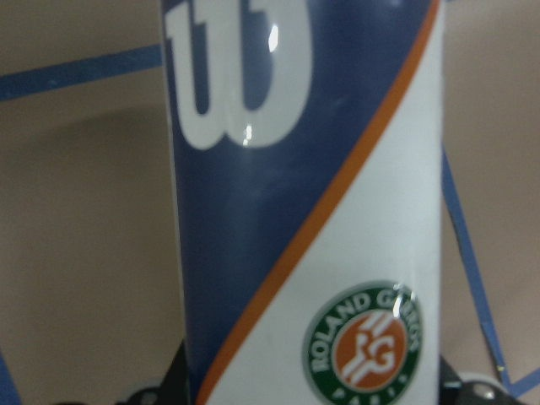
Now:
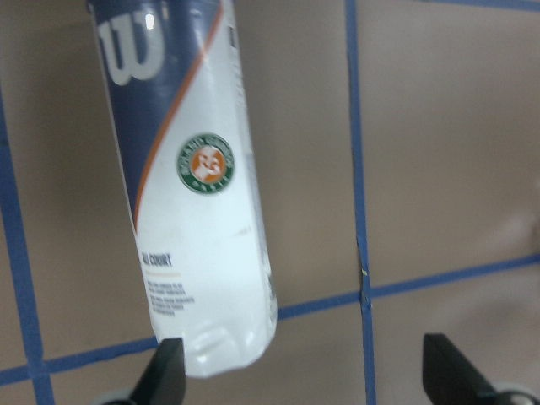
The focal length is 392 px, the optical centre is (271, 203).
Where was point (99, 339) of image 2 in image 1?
out of view
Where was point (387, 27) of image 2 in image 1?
[456, 43]
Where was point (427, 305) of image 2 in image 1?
out of view
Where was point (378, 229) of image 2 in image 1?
[504, 305]
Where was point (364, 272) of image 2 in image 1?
[500, 368]
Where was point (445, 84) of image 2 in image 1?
out of view
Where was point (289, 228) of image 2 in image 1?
hidden
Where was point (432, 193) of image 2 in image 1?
out of view
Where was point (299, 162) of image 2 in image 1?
hidden
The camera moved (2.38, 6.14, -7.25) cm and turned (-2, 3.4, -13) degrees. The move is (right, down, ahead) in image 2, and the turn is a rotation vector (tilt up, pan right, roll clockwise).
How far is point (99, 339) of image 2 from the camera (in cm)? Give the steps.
Match in image 1: out of view, so can't triangulate
Estimated depth ≈ 25.2 cm
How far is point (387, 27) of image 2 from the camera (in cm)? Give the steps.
Match in image 1: (456, 43)
Lens distortion: small
With the camera's turn undone = (456, 43) rotated by (2, -3.4, 13) degrees = (463, 74)
Disparity in x = 463 − 387 = 76 px
Pixels from centre = 463 − 271 = 192 px
Depth = (focal length × move right − pixels from centre × move ahead) ÷ disparity = (392 × 2.38 − 192 × (-7.25)) ÷ 76 = (932.96 − (-1392)) ÷ 76 = 2324.96 ÷ 76 = 30.6 cm
